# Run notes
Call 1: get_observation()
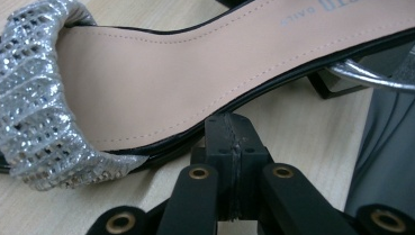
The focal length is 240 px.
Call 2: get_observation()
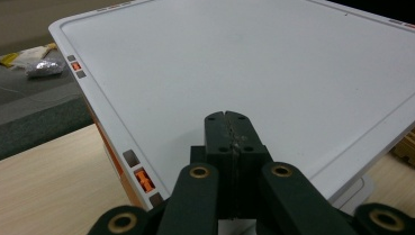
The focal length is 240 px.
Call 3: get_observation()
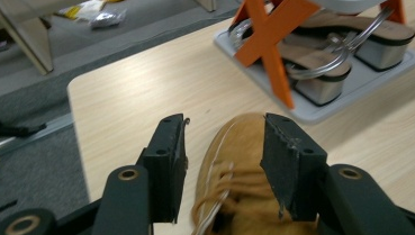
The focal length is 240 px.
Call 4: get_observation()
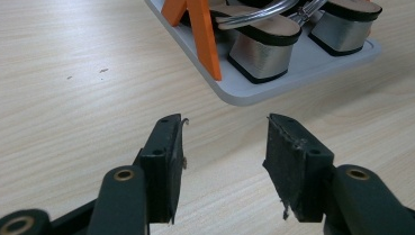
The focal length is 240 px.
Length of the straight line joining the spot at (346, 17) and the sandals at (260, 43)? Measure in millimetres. about 116 mm
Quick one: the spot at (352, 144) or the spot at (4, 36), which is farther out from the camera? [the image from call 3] the spot at (4, 36)
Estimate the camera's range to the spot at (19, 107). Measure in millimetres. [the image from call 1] about 89 mm
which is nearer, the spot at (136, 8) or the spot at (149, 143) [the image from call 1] the spot at (149, 143)
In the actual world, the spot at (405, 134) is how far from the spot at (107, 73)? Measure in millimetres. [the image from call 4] about 304 mm
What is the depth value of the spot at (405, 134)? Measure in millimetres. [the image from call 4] about 239 mm
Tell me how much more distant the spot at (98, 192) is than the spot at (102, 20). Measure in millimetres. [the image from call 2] about 56 mm
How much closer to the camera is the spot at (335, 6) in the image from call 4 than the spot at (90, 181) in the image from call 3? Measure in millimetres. 43 mm
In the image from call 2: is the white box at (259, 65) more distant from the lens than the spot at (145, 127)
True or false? true
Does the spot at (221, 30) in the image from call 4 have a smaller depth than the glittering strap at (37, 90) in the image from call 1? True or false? false
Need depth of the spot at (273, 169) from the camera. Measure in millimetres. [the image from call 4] about 97 mm
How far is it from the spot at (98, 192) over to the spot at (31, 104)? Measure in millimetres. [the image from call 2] about 1499 mm
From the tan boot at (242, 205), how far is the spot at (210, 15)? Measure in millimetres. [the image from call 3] about 1826 mm
